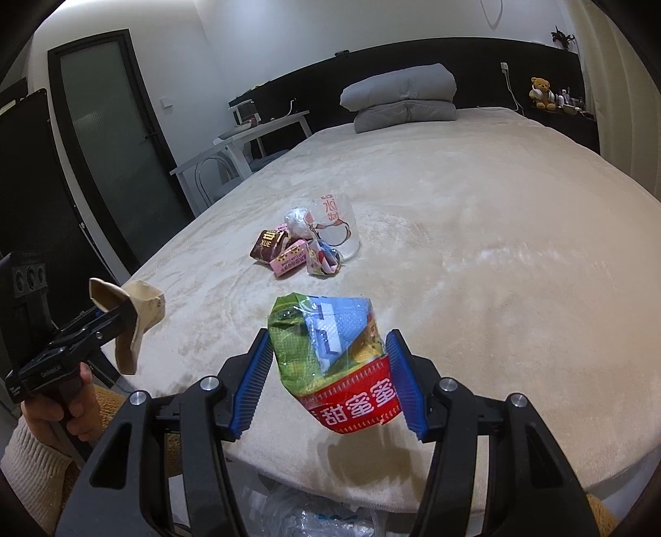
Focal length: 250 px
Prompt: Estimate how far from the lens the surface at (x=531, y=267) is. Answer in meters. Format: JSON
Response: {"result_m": 0.218}

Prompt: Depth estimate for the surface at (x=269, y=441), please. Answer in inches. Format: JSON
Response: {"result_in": 7.8}

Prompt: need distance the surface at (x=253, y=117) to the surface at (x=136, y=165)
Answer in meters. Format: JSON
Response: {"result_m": 0.849}

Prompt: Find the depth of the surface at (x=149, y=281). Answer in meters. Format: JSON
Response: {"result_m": 0.500}

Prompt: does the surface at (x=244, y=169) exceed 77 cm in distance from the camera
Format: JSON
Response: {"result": true}

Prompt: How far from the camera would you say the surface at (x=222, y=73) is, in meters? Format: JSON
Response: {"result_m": 1.631}

